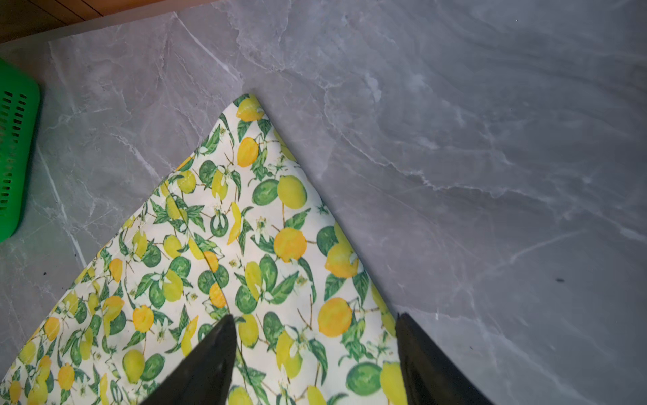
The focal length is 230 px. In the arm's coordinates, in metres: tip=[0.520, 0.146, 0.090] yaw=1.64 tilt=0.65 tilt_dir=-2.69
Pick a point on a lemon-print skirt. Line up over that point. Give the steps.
Lemon-print skirt: pixel (234, 242)
Going straight down, the gripper lands at: (342, 290)
Gap right in the picture ≈ -0.090 m
Gap up in the picture ≈ 0.028 m
Picture right, in the arm's axes = (cos(yaw), sin(yaw)) = (cos(1.64), sin(1.64)) = (-0.069, 0.998)
Picture up, in the arm's axes = (-sin(yaw), cos(yaw)) = (-0.998, -0.069)
Move = gap right · picture right + gap up · picture up = -0.090 · (-0.069, 0.998) + 0.028 · (-0.998, -0.069) = (-0.022, -0.092) m
Goal = tip + move = (0.520, 0.146) + (-0.022, -0.092) = (0.498, 0.054) m
Distance to move = √((-0.022)² + (-0.092)²) = 0.095 m
Lined up before the move (within 0.02 m)? 0.095 ≥ 0.02, so no
